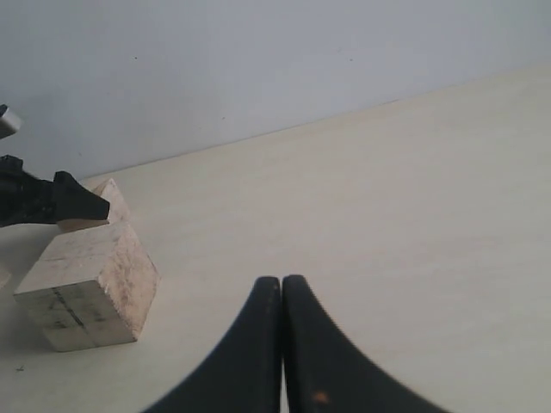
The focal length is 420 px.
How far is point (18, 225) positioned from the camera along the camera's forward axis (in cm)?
62.3

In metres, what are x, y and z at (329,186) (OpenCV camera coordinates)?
(0.067, -0.005, 0.512)

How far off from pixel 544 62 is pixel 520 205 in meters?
0.357

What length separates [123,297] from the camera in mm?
373

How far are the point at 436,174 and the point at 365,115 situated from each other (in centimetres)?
19.8

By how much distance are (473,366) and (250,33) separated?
480 mm

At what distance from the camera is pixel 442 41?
61.4 centimetres

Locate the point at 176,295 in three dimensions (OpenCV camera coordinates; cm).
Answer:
(-9.6, 10.4, 41.9)

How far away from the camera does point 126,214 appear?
0.560 meters

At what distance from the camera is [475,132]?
0.532 m

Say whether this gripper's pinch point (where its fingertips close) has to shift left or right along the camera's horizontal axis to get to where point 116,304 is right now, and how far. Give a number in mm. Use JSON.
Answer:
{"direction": "left", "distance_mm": 135}

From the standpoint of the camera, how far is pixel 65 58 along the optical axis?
59.4 cm

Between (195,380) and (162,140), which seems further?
(162,140)

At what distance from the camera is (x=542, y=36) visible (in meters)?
0.618

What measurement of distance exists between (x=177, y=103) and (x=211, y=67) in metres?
0.077

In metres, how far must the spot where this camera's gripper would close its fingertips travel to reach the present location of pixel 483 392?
0.221

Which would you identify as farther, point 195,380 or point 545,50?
point 545,50

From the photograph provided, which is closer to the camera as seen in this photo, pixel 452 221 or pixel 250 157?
pixel 452 221

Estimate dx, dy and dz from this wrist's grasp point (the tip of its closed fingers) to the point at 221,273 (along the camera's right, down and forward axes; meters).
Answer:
(-0.055, 0.050, 0.309)

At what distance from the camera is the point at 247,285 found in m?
0.406

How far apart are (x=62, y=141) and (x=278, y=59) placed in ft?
1.171

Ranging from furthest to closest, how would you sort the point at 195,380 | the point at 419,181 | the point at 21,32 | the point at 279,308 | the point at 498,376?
the point at 21,32 > the point at 419,181 > the point at 498,376 > the point at 279,308 > the point at 195,380

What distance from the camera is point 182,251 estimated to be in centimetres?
47.5

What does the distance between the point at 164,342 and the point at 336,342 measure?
1.074 feet

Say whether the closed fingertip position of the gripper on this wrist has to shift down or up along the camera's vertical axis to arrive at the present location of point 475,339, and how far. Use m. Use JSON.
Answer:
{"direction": "down", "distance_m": 0.072}

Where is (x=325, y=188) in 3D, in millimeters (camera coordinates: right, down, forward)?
(62, -1, 510)

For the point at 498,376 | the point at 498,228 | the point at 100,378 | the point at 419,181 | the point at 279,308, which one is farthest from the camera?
the point at 419,181
